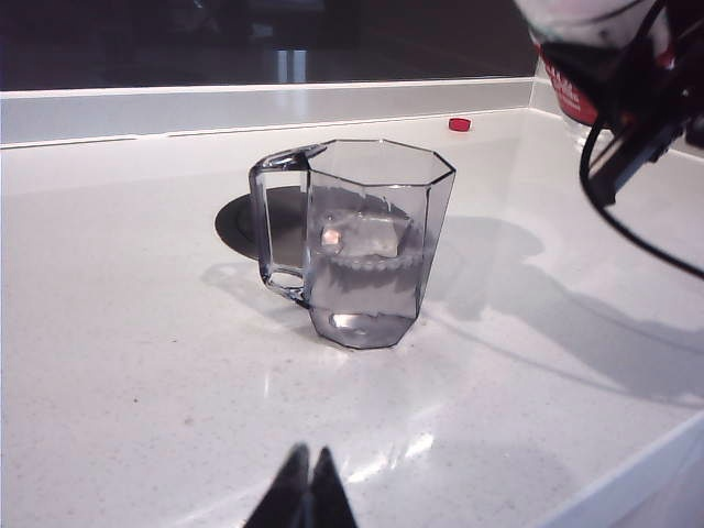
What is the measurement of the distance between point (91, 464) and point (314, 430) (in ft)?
0.303

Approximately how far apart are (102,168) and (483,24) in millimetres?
676

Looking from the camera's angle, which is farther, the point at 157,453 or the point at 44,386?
the point at 44,386

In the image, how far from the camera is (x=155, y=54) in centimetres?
62.6

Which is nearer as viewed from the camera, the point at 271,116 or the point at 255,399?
the point at 255,399

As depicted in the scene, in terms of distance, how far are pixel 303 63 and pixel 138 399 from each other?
61.0 centimetres

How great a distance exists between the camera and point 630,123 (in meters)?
0.246

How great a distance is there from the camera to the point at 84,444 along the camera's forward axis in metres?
0.214

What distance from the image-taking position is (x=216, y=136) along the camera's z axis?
632 millimetres

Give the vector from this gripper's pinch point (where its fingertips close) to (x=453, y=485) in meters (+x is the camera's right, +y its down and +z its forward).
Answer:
(0.048, 0.055, 0.116)

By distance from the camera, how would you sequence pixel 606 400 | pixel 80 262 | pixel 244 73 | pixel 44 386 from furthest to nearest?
pixel 244 73
pixel 80 262
pixel 606 400
pixel 44 386

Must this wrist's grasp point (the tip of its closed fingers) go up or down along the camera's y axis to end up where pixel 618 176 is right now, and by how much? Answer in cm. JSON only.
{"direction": "up", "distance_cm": 8.2}

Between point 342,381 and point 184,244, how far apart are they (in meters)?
0.185

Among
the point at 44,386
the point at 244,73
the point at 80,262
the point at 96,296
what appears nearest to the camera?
the point at 44,386

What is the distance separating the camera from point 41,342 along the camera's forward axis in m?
0.270

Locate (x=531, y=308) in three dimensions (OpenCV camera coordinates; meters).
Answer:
(0.114, 0.029, 0.336)

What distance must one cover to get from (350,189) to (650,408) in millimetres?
192

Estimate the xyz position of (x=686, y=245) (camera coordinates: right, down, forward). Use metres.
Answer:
(0.290, -0.017, 0.447)

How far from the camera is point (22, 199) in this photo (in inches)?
16.75

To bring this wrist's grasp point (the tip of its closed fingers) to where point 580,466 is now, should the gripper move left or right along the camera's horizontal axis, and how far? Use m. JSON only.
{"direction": "right", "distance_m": 0.107}

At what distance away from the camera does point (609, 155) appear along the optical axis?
0.247m

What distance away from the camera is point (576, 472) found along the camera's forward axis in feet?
0.727

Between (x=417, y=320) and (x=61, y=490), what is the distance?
20.0cm

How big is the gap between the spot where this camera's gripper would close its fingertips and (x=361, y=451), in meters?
0.135

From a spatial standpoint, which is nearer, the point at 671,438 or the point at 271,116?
the point at 671,438

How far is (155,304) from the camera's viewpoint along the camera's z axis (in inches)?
12.09

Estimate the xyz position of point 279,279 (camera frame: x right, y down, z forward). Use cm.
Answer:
(-4.9, 0.9, 29.8)
